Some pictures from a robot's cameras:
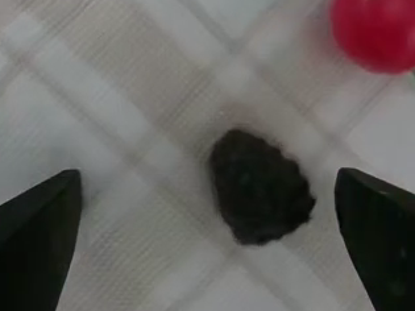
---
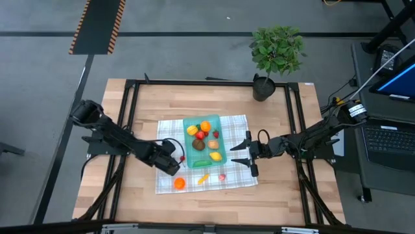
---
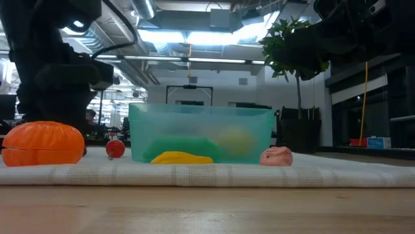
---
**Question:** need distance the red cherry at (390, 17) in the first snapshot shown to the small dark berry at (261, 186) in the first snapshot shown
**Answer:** 4.7 cm

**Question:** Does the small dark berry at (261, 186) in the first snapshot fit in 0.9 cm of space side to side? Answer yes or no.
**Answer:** No

